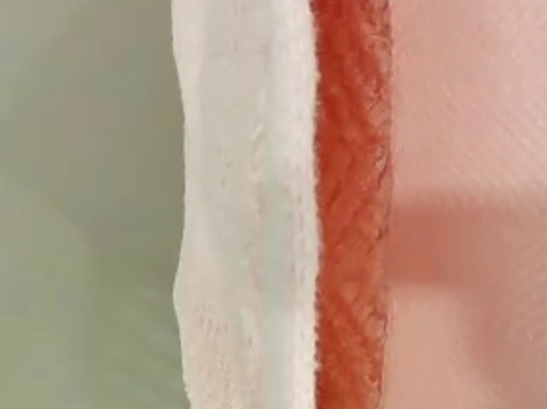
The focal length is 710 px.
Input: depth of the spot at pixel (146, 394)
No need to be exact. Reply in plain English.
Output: The distance between the lens and the spot at pixel (146, 394) is 52cm.
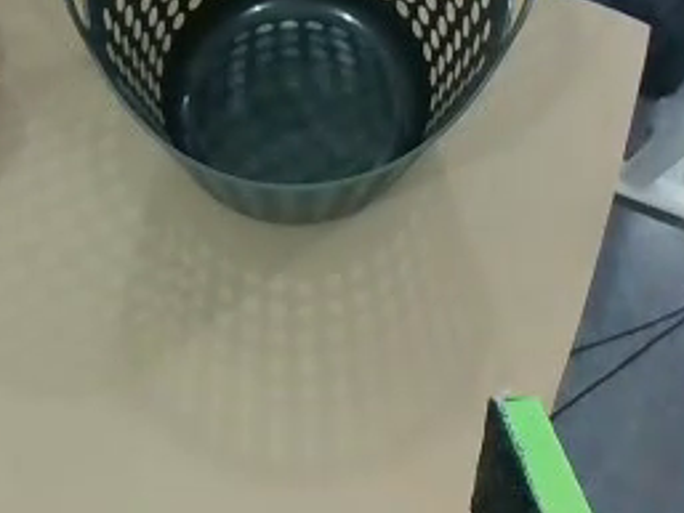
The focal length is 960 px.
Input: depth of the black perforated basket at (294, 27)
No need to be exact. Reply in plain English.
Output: The distance between the lens and the black perforated basket at (294, 27) is 74cm.
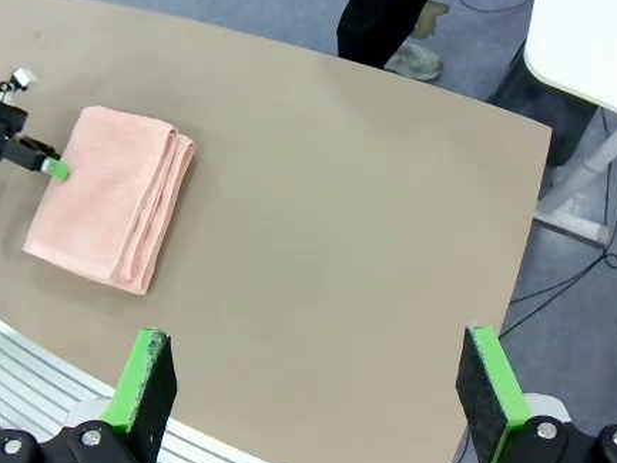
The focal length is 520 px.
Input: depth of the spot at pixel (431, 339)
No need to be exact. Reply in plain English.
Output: The distance between the lens and the spot at pixel (431, 339) is 67cm.
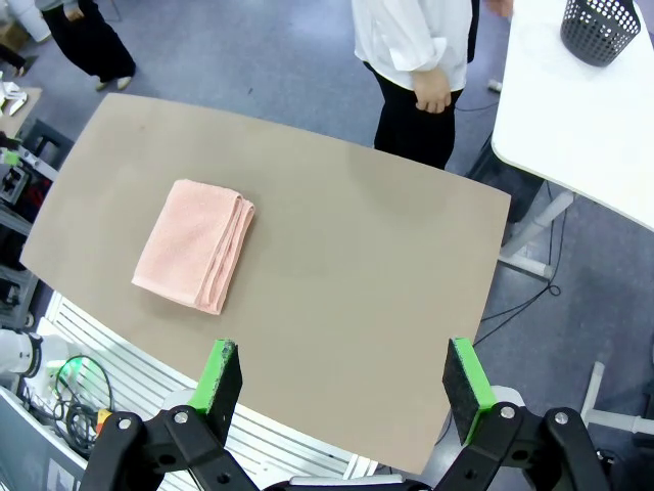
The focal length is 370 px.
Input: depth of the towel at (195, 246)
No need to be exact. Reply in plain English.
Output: The distance between the lens and the towel at (195, 246) is 71cm.
